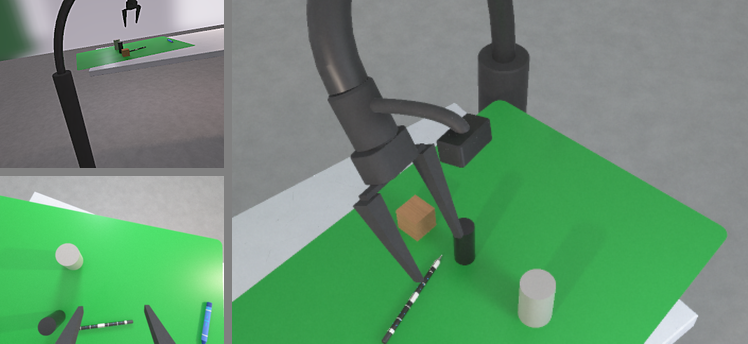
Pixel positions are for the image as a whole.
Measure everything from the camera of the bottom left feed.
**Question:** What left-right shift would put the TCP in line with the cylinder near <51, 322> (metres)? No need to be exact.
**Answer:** 0.10 m left

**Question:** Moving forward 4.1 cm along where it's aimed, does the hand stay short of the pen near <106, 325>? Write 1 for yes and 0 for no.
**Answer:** 1

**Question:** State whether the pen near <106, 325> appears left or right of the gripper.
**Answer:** left

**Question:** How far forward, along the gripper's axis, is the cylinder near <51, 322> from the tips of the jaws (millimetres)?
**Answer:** approx. 42 mm

